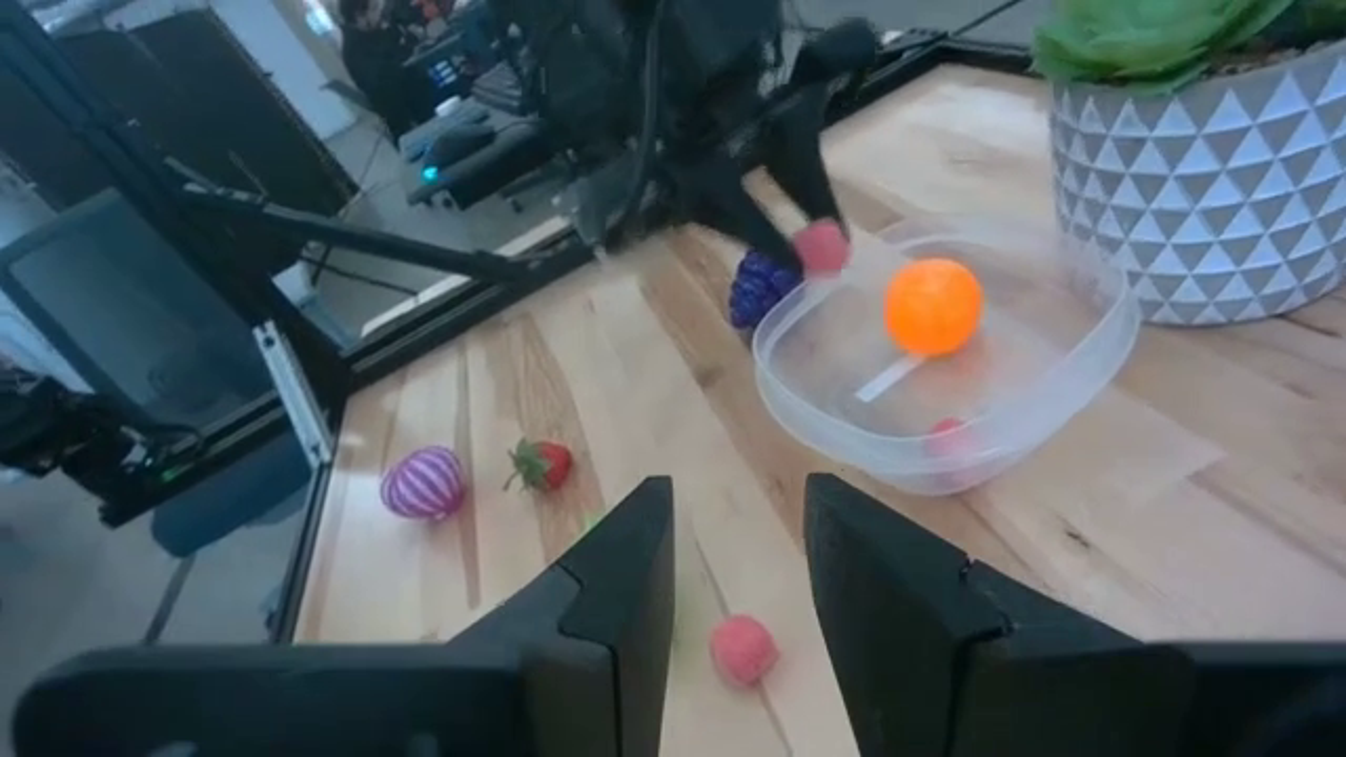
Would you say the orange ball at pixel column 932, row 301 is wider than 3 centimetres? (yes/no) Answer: Yes
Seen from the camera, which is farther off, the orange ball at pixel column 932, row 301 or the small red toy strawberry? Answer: The small red toy strawberry
